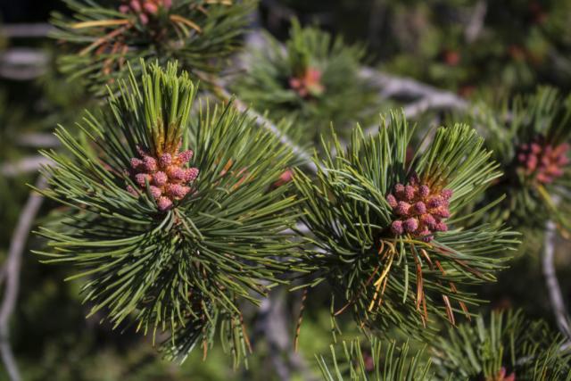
> Tell me how far into the scene the pine tree sprig at column 177, row 218 sits, measured from the camera.
Approximately 33.0 centimetres.
> If I'm looking through this camera, how far away is point column 452, row 181?
Approximately 34.4 centimetres.
> What's the distance from my viewpoint to point column 128, row 155?
34.1 centimetres or so.
> Estimate how far from the lens point column 409, row 182 is.
34.0 centimetres.
> Distance of point column 413, row 222 from the lens?
Estimated at 32.8 centimetres.
